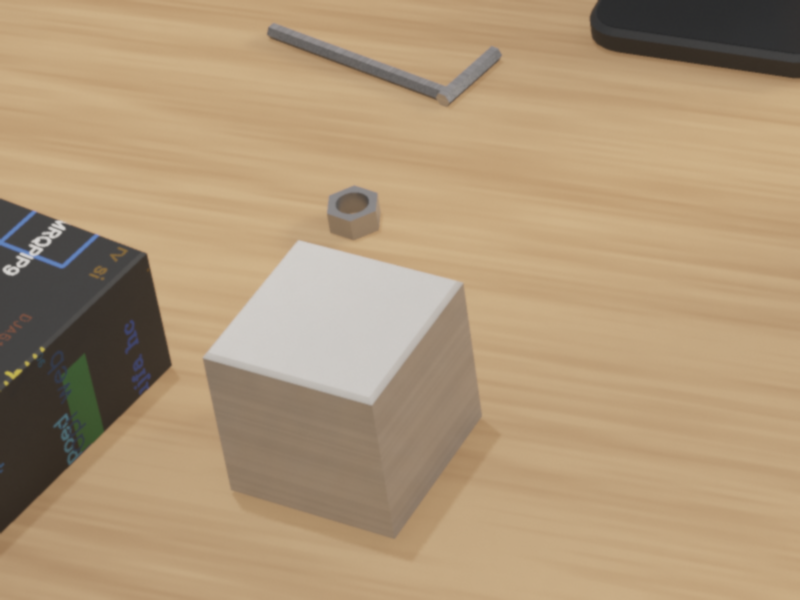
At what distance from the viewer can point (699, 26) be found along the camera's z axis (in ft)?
2.808

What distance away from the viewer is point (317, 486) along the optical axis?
2.404 ft

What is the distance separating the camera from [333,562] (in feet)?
2.393

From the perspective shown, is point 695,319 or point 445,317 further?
point 695,319

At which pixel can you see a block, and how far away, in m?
[344, 387], 0.708 m

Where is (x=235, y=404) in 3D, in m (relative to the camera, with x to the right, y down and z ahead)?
(-0.038, 0.024, 0.728)

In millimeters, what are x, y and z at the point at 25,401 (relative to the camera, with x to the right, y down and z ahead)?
(-88, 24, 741)

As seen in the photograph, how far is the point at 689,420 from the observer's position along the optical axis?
75.1 centimetres

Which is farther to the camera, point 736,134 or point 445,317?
point 736,134

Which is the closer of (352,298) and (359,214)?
(352,298)

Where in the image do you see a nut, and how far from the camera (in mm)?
(350,205), 824 mm

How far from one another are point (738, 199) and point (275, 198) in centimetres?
12.2

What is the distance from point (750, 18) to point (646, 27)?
2.8 centimetres

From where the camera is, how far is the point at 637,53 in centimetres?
86.1

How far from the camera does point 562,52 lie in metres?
0.868

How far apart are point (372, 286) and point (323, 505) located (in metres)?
0.052

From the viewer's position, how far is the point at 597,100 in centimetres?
85.0

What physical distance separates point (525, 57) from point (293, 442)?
0.601 feet

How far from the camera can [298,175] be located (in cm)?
84.1
